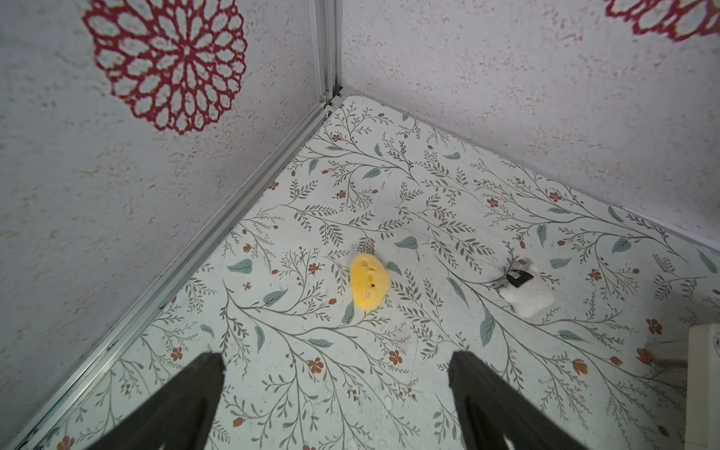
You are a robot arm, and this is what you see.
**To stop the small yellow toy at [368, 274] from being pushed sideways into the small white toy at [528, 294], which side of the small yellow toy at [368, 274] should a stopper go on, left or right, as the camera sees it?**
right

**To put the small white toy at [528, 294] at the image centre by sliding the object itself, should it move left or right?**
left

